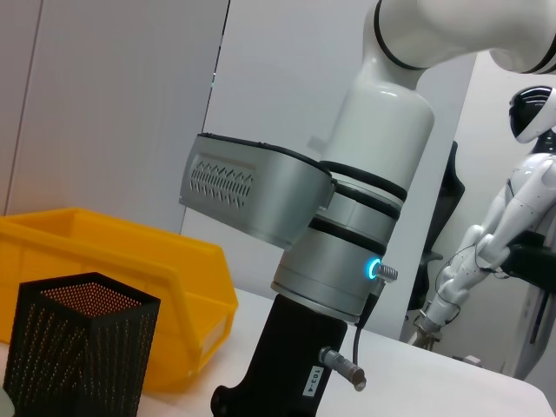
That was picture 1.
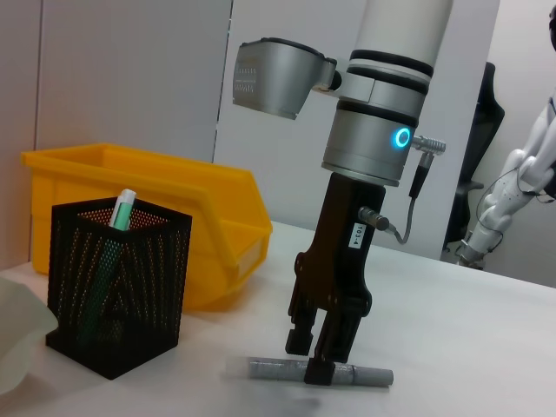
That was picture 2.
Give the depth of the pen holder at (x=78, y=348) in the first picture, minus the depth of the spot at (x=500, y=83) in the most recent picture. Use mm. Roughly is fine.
-2040 millimetres
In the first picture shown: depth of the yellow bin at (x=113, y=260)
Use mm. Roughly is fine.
469 millimetres
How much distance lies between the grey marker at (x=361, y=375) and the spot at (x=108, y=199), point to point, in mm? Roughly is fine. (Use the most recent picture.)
240 millimetres
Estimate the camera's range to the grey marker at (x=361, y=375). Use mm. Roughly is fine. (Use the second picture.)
408 millimetres
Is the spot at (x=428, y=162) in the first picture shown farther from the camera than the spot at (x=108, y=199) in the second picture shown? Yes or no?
Yes
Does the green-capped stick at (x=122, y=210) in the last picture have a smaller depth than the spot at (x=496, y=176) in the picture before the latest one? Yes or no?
Yes
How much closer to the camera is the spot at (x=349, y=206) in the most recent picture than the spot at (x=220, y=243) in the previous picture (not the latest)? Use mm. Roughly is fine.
573 millimetres
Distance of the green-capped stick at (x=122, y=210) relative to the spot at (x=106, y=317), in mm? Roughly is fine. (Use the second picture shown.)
78 millimetres
